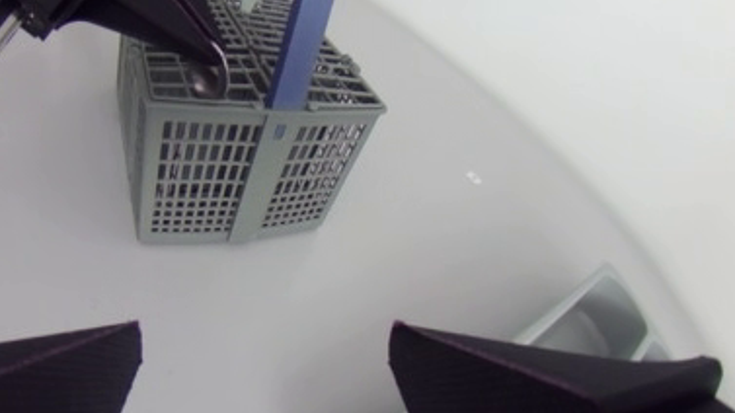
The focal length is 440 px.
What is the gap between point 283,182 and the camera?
0.287m

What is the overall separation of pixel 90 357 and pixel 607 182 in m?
0.743

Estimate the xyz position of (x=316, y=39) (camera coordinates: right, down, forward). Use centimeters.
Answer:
(-2.3, -8.4, 21.2)

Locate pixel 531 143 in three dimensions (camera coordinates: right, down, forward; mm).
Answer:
(270, -102, 686)

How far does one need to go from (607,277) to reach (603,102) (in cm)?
36.4

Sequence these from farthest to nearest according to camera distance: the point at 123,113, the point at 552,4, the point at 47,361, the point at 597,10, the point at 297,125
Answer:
the point at 552,4
the point at 597,10
the point at 123,113
the point at 297,125
the point at 47,361

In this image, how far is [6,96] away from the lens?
30.2cm

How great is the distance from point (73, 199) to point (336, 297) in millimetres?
205

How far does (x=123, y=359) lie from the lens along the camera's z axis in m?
0.082

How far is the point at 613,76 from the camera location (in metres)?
0.607

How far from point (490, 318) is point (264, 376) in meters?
0.205

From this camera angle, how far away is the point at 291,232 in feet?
1.099

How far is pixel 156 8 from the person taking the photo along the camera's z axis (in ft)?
0.508

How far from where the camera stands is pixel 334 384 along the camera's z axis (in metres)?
0.262

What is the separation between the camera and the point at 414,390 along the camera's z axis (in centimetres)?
9.5

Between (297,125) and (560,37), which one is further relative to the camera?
(560,37)

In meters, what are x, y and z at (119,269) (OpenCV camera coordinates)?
(-0.156, 0.041, 0.249)

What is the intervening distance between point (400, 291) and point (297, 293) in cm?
8.6

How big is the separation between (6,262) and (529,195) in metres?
0.557

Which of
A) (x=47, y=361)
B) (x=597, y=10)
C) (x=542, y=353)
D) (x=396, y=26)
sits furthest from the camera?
(x=396, y=26)

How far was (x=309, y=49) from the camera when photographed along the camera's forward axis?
8.43 inches

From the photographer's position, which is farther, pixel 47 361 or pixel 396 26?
pixel 396 26
